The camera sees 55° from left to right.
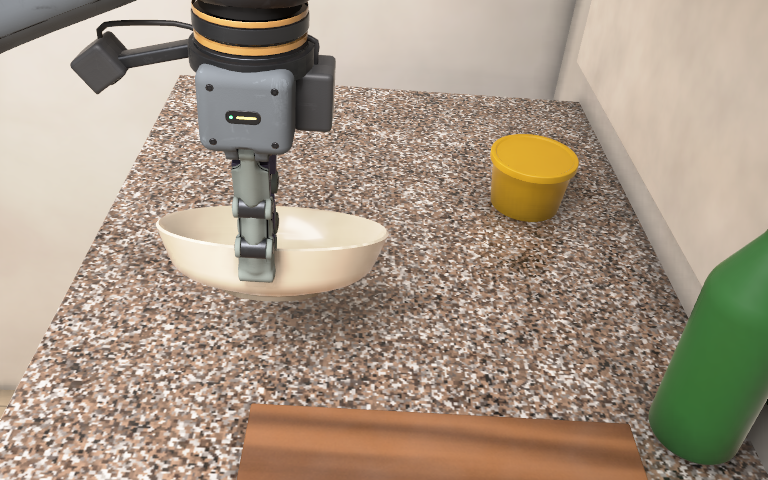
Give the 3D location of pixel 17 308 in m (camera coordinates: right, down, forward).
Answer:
(-0.801, 0.150, 1.608)

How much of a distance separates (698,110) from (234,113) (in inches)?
20.29

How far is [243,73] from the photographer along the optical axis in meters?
0.385

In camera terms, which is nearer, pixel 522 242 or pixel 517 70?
pixel 522 242

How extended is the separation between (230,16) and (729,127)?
48.5 centimetres

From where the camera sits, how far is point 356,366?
0.671 meters

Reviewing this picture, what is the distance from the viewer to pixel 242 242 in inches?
18.54

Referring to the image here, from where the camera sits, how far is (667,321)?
0.756 metres

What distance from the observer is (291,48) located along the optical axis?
394mm

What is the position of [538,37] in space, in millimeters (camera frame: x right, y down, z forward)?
(264, -346, 1256)

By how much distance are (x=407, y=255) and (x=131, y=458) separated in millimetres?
361

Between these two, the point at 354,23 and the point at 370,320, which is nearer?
the point at 370,320

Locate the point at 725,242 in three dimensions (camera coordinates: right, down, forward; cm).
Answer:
(30.6, 0.2, 66.0)

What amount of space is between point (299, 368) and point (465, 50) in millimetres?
780

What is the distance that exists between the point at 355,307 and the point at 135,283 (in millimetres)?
223

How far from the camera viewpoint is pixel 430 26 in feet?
4.077

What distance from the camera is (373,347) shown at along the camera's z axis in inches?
27.28

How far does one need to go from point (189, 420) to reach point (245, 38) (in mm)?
353

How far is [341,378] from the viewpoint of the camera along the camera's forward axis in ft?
2.159

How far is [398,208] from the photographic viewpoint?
886mm

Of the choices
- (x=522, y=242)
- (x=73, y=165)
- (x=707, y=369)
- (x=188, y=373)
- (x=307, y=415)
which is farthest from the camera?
(x=73, y=165)

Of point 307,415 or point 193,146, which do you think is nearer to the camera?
point 307,415

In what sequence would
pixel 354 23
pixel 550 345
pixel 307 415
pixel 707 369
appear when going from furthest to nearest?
pixel 354 23 > pixel 550 345 > pixel 307 415 > pixel 707 369
